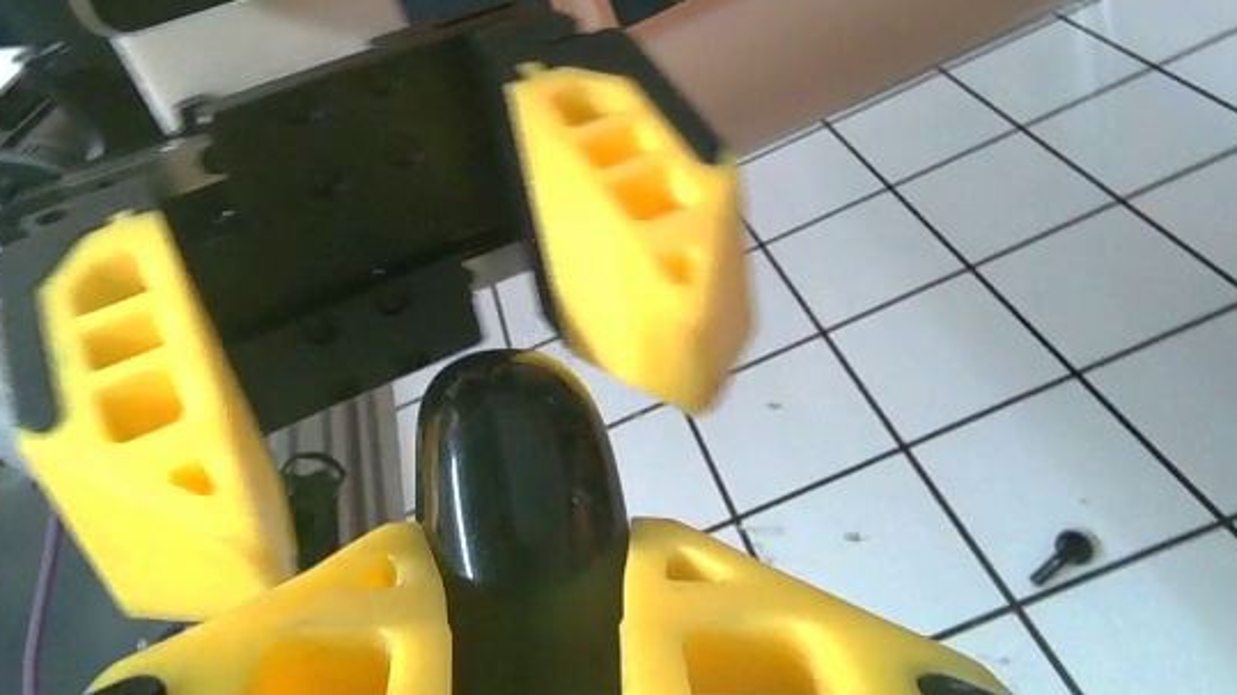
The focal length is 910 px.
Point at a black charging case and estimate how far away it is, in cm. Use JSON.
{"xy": [517, 560], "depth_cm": 8.0}
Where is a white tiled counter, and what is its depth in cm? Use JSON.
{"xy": [1068, 354], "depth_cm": 49.9}
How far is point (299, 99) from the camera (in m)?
0.166
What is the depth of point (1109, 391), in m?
0.474
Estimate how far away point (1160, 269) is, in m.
0.514
